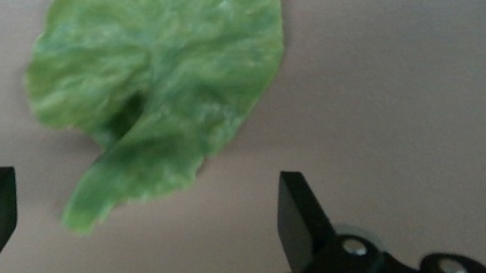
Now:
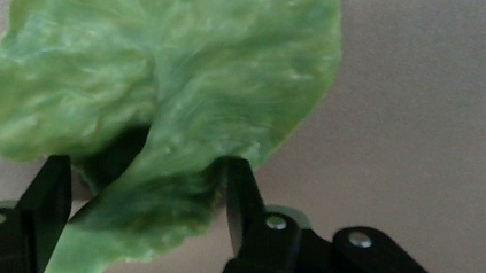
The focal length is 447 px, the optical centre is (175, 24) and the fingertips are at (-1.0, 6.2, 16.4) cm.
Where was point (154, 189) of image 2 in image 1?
[149, 146]
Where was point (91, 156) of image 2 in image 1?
[104, 121]
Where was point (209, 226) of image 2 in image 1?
[191, 180]
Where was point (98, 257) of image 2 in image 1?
[107, 198]
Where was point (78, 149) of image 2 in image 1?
[93, 120]
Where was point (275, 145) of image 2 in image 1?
[240, 116]
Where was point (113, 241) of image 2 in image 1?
[118, 185]
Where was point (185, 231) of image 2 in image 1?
[172, 181]
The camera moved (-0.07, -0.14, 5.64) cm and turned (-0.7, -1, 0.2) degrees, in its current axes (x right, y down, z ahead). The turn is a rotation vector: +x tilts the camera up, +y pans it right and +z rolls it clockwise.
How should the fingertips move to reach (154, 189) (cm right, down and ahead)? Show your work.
Same point in image 1: (149, 146)
Lens distortion: small
With the camera's turn undone = (149, 146) rotated by (0.7, 1, -0.2) degrees = (157, 140)
Disparity in y = 140 − 189 = -49 px
Pixels from centre = 140 − 24 = 116 px
Depth = (focal length × move down − pixels from centre × move ahead) / disparity = (447 × (-0.14) − 116 × 5.64) / (-49) = (-62.58 − 654.24) / (-49) = -716.82 / (-49) = 14.6 cm
Right of the camera = (x − centre x) × depth / focal length = (154 − 175) × 14.6 / 447 = -0.7 cm
Down from the camera = (y − centre y) × depth / focal length = (189 − 24) × 14.6 / 447 = 5.4 cm
Offset = (right, down, depth) − fingertips = (-0.7, 5.4, 14.6) − (-1.0, 6.2, 16.4) = (0.3, -0.8, -1.8) cm
Would closing now pinch that exact spot? yes
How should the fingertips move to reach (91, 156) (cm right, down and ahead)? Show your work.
Same point in image 1: (104, 121)
Lens distortion: small
With the camera's turn undone = (104, 121) rotated by (0.7, 1, -0.2) degrees = (112, 115)
Disparity in y = 115 − 156 = -41 px
Pixels from centre = 115 − 24 = 91 px
Depth = (focal length × move down − pixels from centre × move ahead) / disparity = (447 × (-0.14) − 91 × 5.64) / (-41) = (-62.58 − 513.24) / (-41) = -575.82 / (-41) = 14.0 cm
Right of the camera = (x − centre x) × depth / focal length = (91 − 175) × 14.0 / 447 = -2.6 cm
Down from the camera = (y − centre y) × depth / focal length = (156 − 24) × 14.0 / 447 = 4.1 cm
Offset = (right, down, depth) − fingertips = (-2.6, 4.1, 14.0) − (-1.0, 6.2, 16.4) = (-1.6, -2.1, -2.4) cm
Would closing now pinch that exact spot? no
